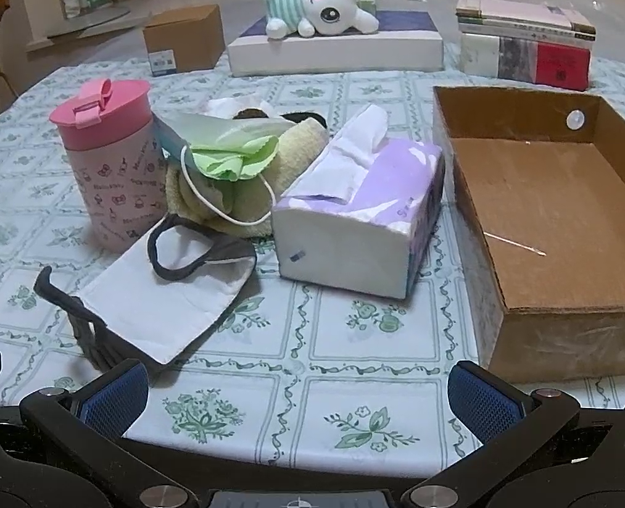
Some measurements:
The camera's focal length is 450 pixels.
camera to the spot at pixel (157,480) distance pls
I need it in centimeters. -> 5.9 cm
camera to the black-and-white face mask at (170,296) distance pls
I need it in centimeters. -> 33.9 cm
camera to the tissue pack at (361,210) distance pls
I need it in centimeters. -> 29.4 cm
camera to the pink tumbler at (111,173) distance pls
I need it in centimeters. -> 35.1 cm
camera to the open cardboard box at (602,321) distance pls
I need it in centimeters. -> 21.8 cm
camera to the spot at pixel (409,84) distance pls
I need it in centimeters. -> 64.2 cm
